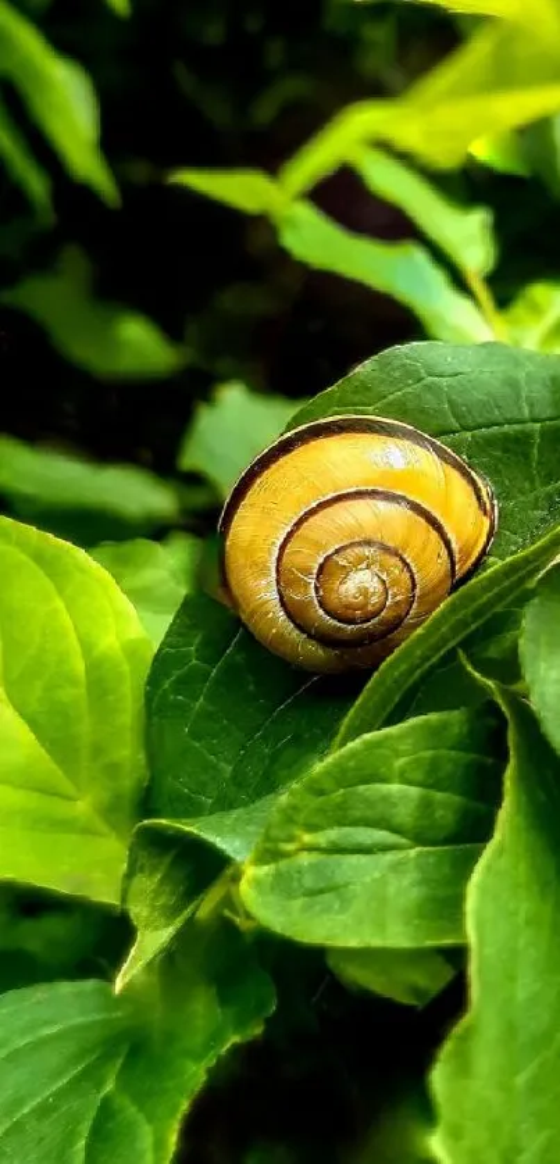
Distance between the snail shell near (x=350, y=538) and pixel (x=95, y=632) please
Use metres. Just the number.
0.022

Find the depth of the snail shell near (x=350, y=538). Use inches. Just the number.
5.9

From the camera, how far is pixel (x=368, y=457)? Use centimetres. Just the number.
14.5

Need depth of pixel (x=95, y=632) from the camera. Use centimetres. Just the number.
15.3

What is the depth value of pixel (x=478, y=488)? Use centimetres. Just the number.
14.6

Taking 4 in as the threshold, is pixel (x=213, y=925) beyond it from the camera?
yes

